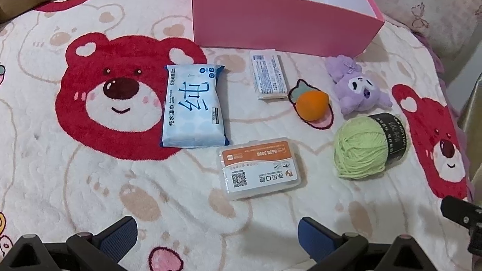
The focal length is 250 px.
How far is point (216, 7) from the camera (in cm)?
27.8
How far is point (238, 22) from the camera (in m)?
0.305
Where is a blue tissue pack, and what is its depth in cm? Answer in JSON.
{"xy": [193, 114], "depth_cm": 30.6}
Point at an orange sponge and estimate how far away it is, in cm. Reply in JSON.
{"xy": [312, 104], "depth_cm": 30.8}
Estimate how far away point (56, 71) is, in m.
0.330
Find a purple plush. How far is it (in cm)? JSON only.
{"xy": [357, 93], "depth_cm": 31.4}
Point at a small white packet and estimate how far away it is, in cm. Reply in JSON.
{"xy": [269, 84], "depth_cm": 32.5}
